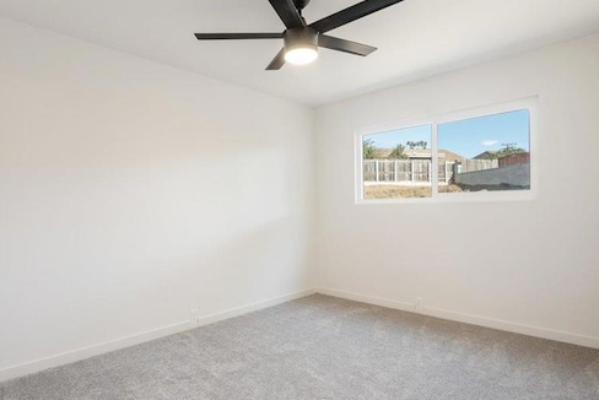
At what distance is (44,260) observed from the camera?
2515 millimetres

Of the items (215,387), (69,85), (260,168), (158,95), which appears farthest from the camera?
(260,168)

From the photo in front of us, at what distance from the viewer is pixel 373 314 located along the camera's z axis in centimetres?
395

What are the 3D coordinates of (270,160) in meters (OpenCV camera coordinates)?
(-0.37, -0.49, 4.38)

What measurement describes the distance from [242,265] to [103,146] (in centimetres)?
191

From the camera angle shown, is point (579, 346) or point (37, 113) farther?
point (579, 346)

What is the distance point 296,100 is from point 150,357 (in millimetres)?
3432

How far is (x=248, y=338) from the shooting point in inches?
126

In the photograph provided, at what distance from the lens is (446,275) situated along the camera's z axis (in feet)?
12.6

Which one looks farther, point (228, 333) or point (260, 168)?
point (260, 168)

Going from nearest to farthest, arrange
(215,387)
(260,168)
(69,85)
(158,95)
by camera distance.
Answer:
(215,387) < (69,85) < (158,95) < (260,168)

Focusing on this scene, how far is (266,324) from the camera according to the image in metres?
3.58

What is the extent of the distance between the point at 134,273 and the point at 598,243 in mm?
3913

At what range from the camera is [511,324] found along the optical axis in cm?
343

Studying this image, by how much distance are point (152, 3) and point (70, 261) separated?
2.03 metres

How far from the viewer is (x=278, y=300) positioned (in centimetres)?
436

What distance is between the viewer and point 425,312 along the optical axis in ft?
13.0

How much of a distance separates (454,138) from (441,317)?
1.91 meters

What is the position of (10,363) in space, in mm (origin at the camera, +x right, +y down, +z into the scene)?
(-2090, 1184, 2311)

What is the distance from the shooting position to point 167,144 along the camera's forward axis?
333 cm

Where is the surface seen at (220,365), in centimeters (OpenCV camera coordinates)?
(-62, 128, 263)

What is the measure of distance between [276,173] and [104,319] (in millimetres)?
2517

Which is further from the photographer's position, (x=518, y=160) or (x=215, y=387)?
(x=518, y=160)
